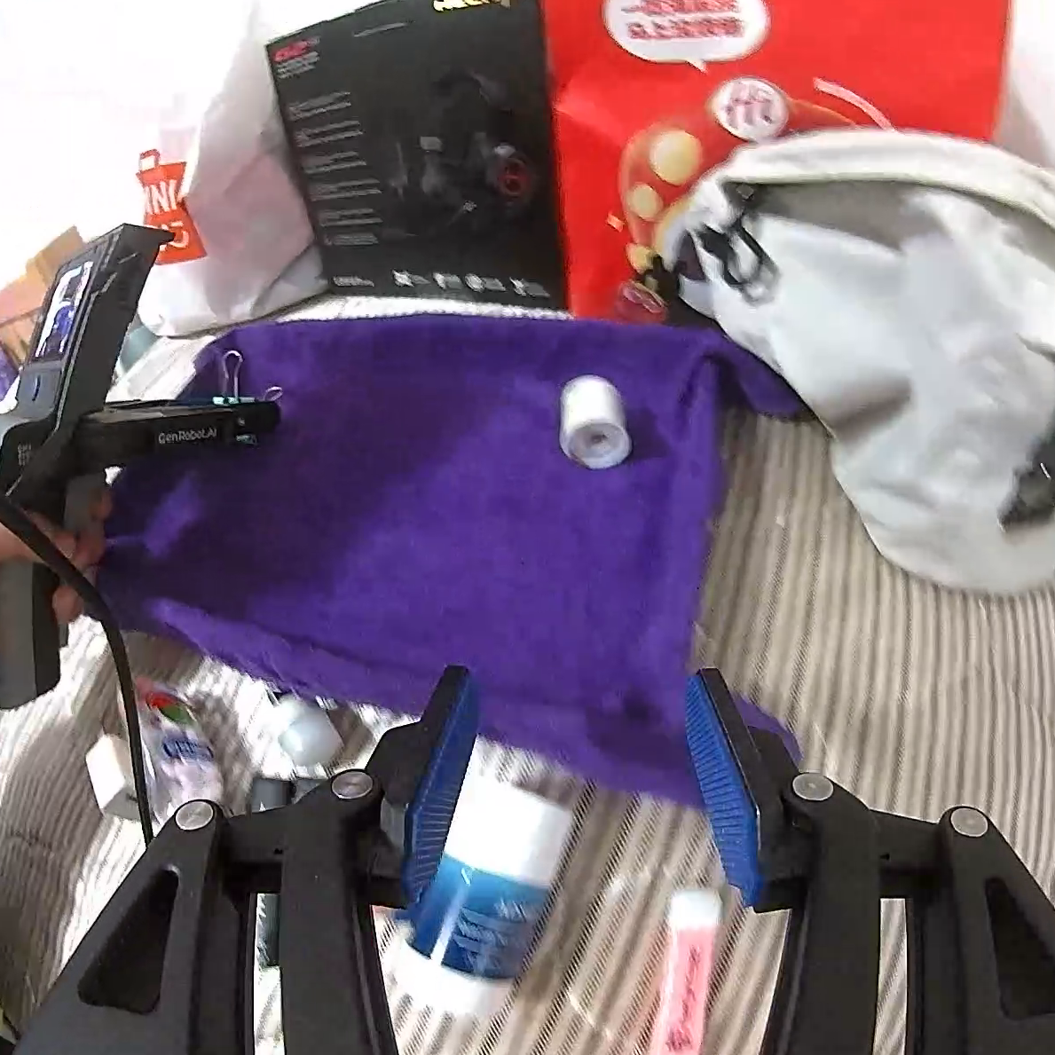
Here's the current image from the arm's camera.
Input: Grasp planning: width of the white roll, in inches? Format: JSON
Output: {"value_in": 1.2}
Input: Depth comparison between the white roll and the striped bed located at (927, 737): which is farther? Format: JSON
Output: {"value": "white roll"}
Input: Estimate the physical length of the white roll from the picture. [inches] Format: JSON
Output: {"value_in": 1.8}
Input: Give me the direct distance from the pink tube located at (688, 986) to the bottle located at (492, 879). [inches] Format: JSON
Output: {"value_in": 2.8}
